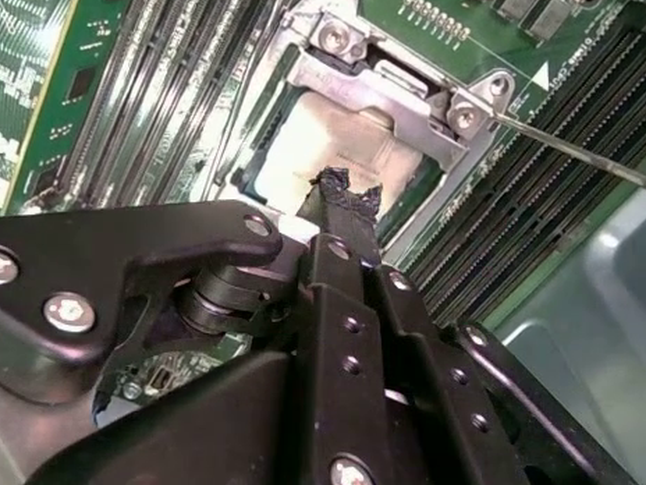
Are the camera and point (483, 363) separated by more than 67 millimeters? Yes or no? yes
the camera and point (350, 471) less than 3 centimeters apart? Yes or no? no
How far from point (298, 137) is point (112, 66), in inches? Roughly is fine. about 2 inches
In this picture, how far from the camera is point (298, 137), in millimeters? about 170 millimeters
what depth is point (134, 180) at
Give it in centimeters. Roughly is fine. about 18 centimeters
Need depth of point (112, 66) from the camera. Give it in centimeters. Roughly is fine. about 16 centimeters
